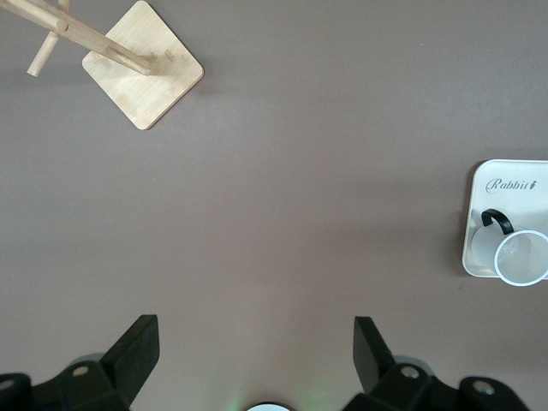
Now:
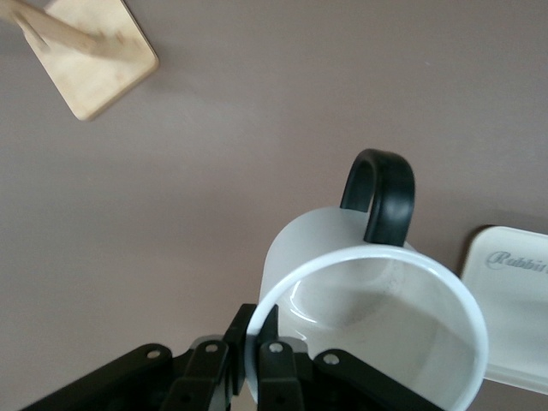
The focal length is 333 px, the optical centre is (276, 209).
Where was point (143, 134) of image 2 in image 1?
[198, 134]
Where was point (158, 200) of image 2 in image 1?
[219, 187]
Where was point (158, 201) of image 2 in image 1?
[219, 187]
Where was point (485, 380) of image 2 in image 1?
[497, 280]
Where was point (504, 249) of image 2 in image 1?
[497, 177]
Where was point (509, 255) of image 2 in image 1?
[500, 181]
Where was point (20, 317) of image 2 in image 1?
[106, 311]
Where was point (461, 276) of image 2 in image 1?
[470, 203]
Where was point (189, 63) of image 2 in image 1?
[230, 69]
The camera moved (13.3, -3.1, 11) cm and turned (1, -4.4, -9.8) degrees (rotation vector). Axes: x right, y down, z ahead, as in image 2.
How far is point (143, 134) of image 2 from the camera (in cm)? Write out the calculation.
Same point in image 1: (198, 134)
Lens distortion: small
Without the rotation = (198, 134) rotated by (-1, 4.4, 9.8) degrees = (238, 131)
Parallax in x = 238 - 143 = 95 px
Pixels from centre = 238 - 276 = -38 px
Depth = (focal length × move right - pixels from centre × move ahead) / parallax = (333 × 13.3 - (-38) × 11) / 95 = (4428.9 - (-418)) / 95 = 4846.9 / 95 = 51.0 cm
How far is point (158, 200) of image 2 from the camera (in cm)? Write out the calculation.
Same point in image 1: (219, 187)
Lens distortion: small
Without the rotation = (219, 187) rotated by (-1, 4.4, 9.8) degrees = (249, 186)
Parallax in x = 249 - 158 = 91 px
Pixels from centre = 249 - 276 = -27 px
Depth = (focal length × move right - pixels from centre × move ahead) / parallax = (333 × 13.3 - (-27) × 11) / 91 = (4428.9 - (-297)) / 91 = 4725.9 / 91 = 51.9 cm
